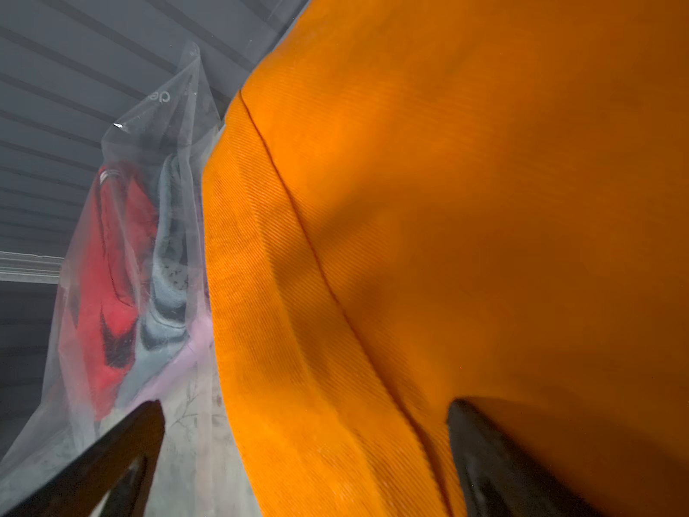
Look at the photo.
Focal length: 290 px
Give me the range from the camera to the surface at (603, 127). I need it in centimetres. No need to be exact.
8
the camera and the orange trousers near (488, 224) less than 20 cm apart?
Yes.
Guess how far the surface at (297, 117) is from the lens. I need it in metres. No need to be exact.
0.14
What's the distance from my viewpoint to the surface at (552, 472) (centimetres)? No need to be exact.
8
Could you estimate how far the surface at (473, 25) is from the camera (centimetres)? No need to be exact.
9
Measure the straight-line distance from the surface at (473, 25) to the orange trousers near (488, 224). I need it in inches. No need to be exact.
2
